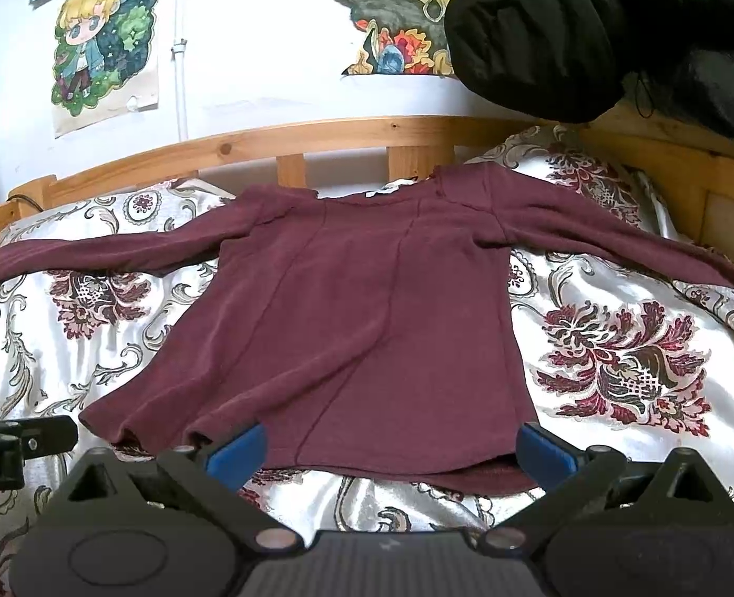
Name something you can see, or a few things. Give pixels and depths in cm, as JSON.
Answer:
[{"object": "black padded jacket", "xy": [623, 35], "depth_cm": 30.5}, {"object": "wooden headboard", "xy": [334, 134], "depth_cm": 60.8}]

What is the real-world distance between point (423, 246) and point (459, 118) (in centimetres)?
33.7

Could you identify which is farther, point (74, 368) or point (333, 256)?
point (333, 256)

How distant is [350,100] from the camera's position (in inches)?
25.50

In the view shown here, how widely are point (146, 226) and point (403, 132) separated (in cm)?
43.9

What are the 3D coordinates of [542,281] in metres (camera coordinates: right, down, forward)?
(0.188, -0.021, 0.389)

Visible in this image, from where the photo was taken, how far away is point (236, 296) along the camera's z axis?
401 mm

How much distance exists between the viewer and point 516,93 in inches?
16.46

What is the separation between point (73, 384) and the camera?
299 millimetres

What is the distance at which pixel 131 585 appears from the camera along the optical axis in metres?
0.036

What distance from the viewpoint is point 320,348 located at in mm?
321

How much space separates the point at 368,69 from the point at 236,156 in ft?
0.932

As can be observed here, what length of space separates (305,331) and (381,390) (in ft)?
0.331

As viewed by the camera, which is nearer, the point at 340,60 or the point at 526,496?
the point at 526,496

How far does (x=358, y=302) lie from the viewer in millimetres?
365

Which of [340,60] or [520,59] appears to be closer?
[520,59]

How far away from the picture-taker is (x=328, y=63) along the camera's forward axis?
24.24 inches

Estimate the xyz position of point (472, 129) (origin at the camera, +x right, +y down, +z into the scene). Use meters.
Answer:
(0.183, -0.306, 0.633)
